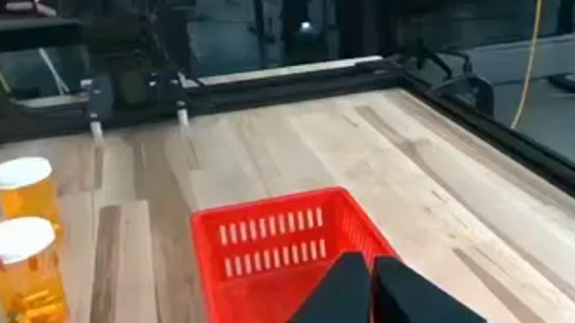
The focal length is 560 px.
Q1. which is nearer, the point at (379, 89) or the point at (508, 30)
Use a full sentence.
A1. Of the point at (379, 89) and the point at (508, 30), the shallower in depth is the point at (379, 89).

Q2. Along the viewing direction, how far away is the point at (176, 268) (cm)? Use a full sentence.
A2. The point at (176, 268) sits 43.4cm from the camera.

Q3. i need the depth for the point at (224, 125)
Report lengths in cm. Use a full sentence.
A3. The point at (224, 125) has a depth from the camera of 71.4cm.

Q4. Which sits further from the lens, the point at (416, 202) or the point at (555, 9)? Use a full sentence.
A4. Between the point at (555, 9) and the point at (416, 202), the one lying at greater depth is the point at (555, 9).

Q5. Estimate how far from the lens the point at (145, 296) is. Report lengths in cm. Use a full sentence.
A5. The camera is separated from the point at (145, 296) by 40.5cm.

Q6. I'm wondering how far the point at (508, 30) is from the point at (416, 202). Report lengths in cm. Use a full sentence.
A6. The Euclidean distance from the point at (416, 202) to the point at (508, 30) measures 336.8cm.

